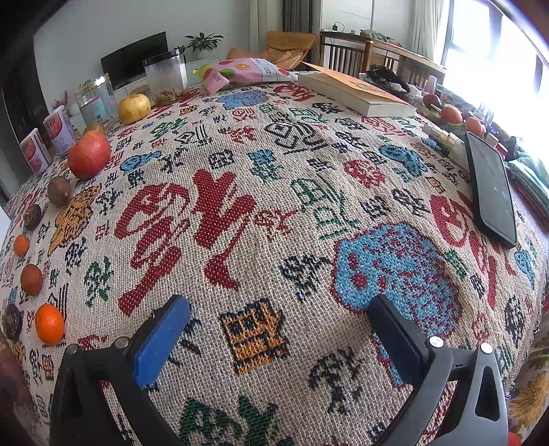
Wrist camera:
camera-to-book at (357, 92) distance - 26 cm
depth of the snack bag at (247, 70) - 32 cm
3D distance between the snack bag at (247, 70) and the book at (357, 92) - 22 cm
